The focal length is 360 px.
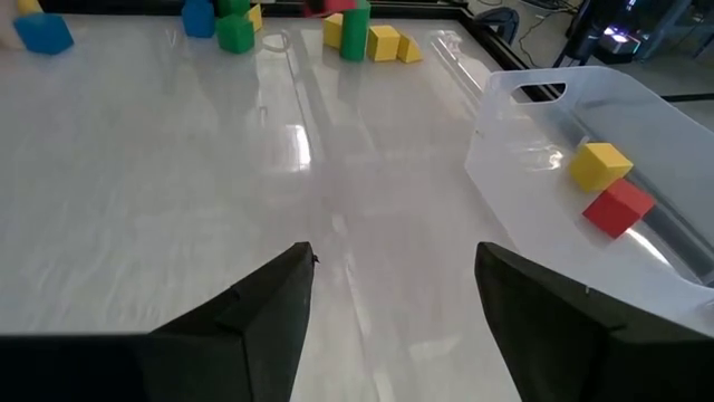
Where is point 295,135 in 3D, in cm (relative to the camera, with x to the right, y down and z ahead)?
(-5.7, -6.1, 34.0)

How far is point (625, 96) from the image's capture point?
308 mm

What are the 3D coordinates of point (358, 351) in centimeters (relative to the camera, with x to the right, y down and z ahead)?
(0.1, 8.8, 21.4)

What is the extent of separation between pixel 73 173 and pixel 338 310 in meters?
0.233

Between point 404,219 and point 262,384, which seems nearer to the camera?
point 262,384

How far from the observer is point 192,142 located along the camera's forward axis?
0.318m

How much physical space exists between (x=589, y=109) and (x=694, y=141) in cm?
8.5

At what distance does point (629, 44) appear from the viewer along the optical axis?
2.537m

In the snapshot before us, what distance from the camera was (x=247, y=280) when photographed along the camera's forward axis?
3.09 inches

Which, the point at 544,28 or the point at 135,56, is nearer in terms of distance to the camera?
the point at 135,56

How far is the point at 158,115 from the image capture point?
1.110 feet

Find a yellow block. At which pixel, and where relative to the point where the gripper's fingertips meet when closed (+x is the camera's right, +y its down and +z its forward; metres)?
(604, 164), offset (0.198, -0.049, 0.195)

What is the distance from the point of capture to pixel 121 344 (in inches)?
1.38

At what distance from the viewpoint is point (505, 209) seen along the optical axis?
0.941 feet

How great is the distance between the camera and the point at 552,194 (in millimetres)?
318

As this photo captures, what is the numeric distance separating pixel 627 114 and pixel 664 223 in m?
0.097

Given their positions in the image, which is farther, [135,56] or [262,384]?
[135,56]

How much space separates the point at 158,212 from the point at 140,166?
2.16 inches

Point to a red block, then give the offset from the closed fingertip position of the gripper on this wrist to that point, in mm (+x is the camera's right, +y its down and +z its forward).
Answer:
(618,209), offset (191, -12, 168)
